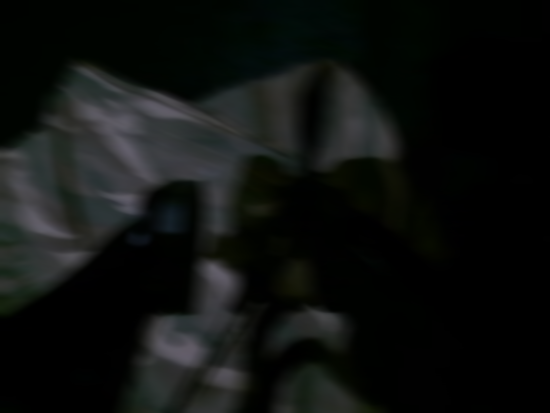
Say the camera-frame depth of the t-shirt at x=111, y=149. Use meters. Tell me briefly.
Estimated at 0.170 m.
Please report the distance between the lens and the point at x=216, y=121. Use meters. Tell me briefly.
Estimated at 0.152 m.
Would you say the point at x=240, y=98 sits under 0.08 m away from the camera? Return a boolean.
false
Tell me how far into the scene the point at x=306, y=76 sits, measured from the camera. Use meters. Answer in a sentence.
The depth is 0.140 m.
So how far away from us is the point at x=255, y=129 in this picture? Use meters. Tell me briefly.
Looks like 0.147 m.
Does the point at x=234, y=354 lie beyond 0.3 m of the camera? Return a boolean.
false
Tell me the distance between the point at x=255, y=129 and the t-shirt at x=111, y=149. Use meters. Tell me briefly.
Roughly 0.086 m in a straight line.
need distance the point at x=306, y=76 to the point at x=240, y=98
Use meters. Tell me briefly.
0.032 m
